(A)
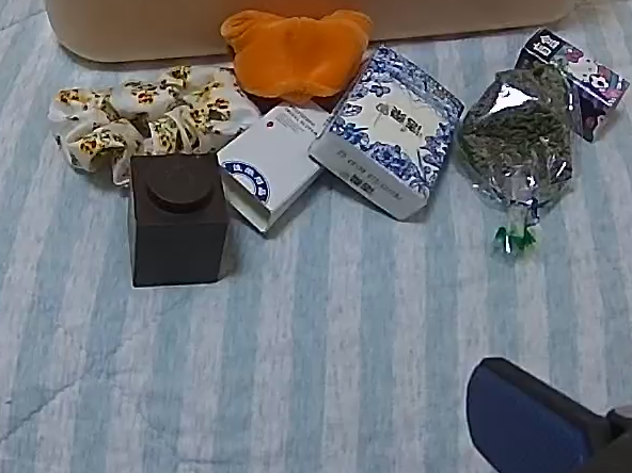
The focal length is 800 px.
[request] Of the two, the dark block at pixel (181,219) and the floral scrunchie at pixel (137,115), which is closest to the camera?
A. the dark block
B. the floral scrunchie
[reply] A. the dark block
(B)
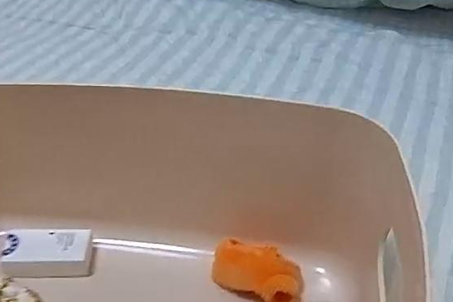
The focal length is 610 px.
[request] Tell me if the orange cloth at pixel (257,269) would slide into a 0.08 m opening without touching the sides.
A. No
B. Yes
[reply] B. Yes
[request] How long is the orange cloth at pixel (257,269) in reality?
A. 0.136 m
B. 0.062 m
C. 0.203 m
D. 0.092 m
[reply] B. 0.062 m
